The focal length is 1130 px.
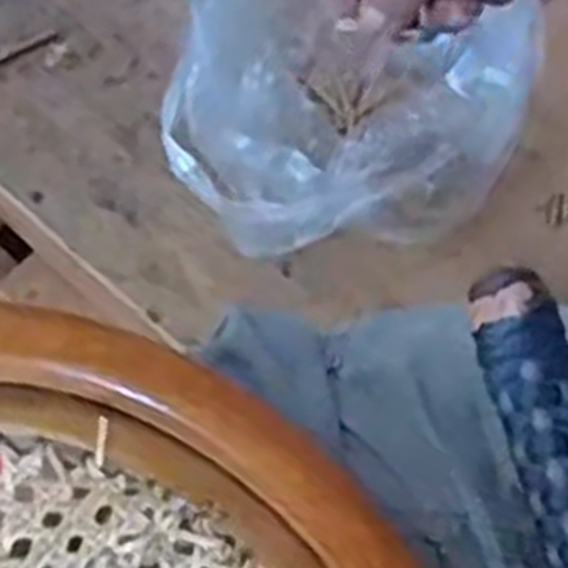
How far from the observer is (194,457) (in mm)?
374

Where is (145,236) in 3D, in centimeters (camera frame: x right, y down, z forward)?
(-6.4, -2.3, 52.4)

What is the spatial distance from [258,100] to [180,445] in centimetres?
18.7

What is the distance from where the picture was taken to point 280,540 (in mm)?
372

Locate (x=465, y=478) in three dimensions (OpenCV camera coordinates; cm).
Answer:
(6.0, 6.3, 38.3)

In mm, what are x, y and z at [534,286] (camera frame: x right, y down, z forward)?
(83, 0, 379)

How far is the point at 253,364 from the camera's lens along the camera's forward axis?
39.7cm

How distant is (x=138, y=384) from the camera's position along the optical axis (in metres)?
0.367

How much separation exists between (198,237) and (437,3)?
156 mm

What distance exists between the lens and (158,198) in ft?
1.738

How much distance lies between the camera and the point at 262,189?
50.1cm

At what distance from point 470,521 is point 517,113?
0.217 meters

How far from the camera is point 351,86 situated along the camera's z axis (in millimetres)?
558

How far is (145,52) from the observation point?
1.830 feet

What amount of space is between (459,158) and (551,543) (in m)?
0.207

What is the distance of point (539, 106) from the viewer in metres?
0.552
